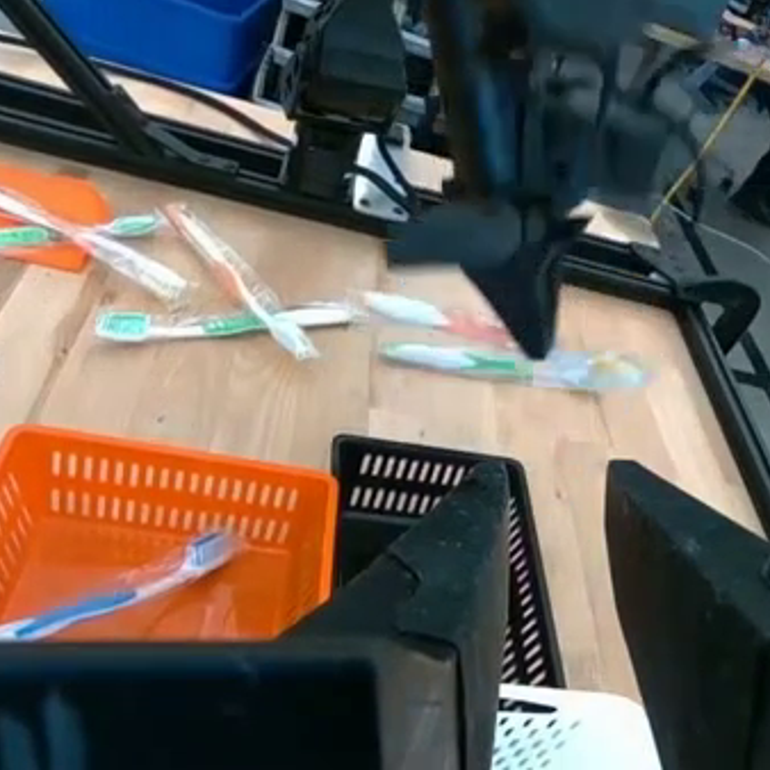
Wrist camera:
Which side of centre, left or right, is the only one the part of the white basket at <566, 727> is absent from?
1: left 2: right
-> 1
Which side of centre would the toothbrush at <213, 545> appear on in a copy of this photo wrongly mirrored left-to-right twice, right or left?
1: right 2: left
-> 2
